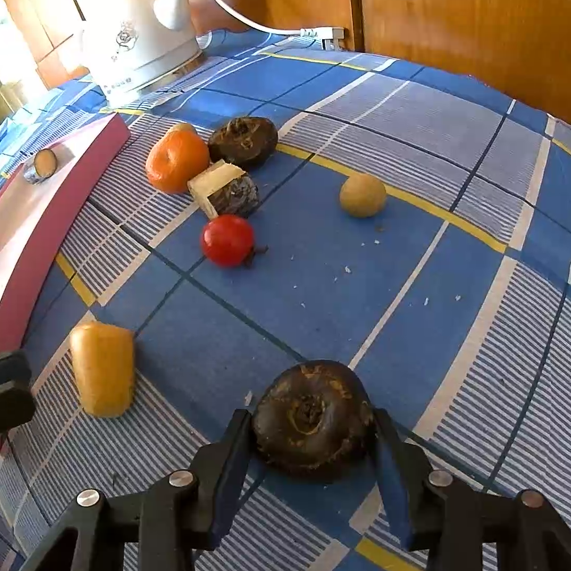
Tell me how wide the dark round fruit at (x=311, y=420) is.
My estimate is 4cm.
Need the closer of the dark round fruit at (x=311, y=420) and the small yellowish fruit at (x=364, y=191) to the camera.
The dark round fruit is closer.
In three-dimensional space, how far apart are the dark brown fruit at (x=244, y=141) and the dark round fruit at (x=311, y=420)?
~16cm
